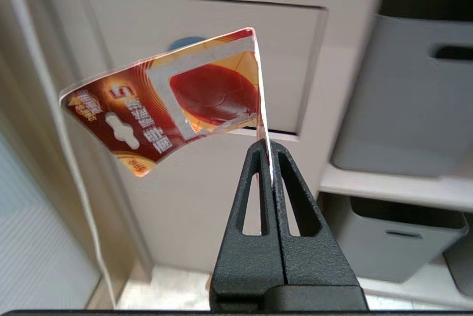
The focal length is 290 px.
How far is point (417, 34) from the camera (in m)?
0.38
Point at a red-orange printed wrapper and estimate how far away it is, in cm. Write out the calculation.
Location: (184, 96)
Endpoints: (95, 134), (260, 77)
Span in the image = √((260 − 95)² + (134 − 77)²) = 175 px
True span ≈ 9.7 cm
Distance = focal length × true span ÷ span in the image = 290 × 9.7 ÷ 175 = 16.1 cm
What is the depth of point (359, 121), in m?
0.50
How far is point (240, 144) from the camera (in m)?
0.49
